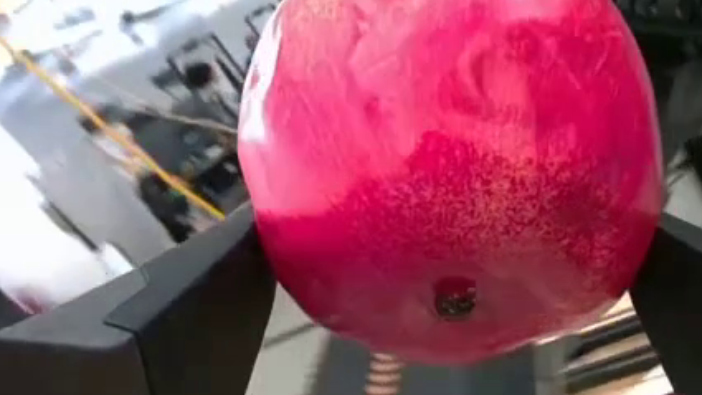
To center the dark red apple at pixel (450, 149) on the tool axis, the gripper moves 3 mm left and 28 mm up.
